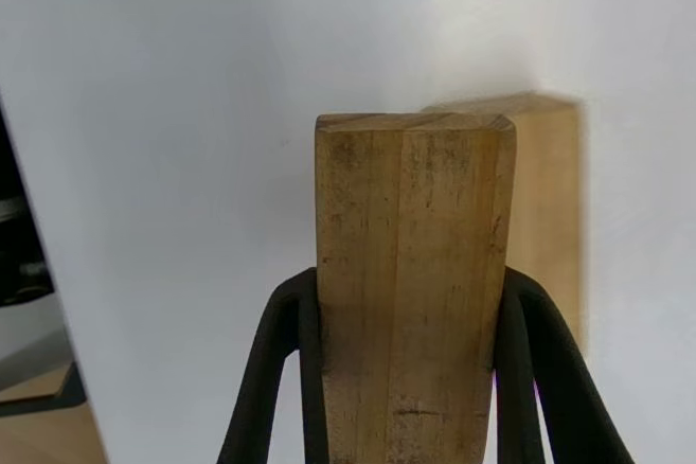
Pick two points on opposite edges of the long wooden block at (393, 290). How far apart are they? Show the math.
Real span ≈ 3.1 cm
Endpoints: (318, 290), (500, 290)
Span in pixels = 500 - 318 = 182 px
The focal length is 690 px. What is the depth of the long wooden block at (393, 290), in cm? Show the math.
Depth = focal length × real span / span in pixels = 690 × 3.1 / 182 = 11.8 cm
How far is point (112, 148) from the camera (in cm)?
18.3
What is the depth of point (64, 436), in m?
1.034
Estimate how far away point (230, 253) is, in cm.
19.5
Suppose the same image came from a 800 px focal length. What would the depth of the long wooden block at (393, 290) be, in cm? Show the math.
Depth = focal length × real span / span in pixels = 800 × 3.1 / 182 = 13.6 cm
